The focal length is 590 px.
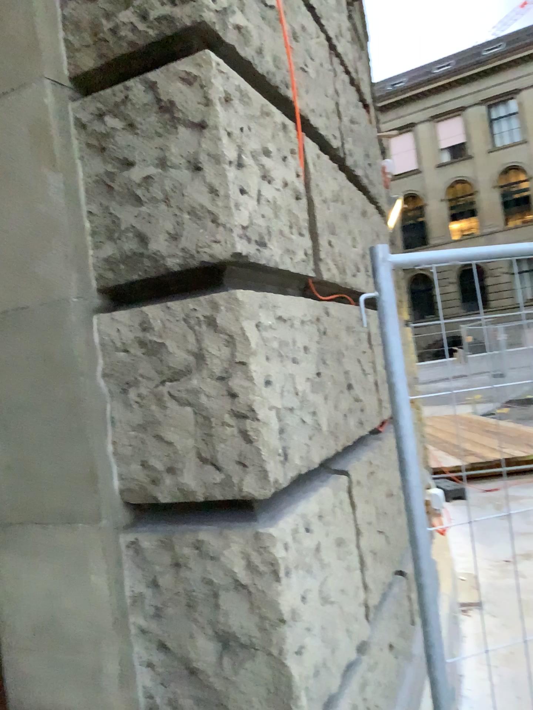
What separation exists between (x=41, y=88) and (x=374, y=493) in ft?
5.08

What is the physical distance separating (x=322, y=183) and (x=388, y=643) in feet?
5.09

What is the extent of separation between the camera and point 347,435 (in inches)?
72.3

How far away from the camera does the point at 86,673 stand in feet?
4.43

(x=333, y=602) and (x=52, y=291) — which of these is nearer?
(x=52, y=291)

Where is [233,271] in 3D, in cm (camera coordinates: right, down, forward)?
(-8, -18, 139)

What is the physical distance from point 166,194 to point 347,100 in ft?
5.11

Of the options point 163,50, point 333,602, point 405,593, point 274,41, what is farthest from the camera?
point 405,593

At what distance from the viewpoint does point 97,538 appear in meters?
1.33

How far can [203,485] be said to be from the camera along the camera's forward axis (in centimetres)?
127

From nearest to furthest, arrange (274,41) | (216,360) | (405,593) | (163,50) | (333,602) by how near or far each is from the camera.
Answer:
(216,360), (163,50), (333,602), (274,41), (405,593)

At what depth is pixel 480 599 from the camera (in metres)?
3.83

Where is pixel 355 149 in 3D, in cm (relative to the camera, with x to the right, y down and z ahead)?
(39, -85, 253)

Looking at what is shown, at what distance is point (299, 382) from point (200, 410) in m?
0.31

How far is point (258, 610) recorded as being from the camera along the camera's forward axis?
123cm

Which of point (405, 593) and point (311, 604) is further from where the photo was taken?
point (405, 593)

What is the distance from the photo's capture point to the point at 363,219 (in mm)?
2561

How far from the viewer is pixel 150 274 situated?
1.34 metres

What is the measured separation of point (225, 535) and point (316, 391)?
49 cm

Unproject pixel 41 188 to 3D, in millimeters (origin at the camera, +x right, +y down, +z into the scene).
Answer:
(-511, -363, 1348)

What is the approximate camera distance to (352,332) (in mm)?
2020

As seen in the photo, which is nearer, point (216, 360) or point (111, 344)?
point (216, 360)

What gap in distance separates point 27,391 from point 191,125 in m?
0.72
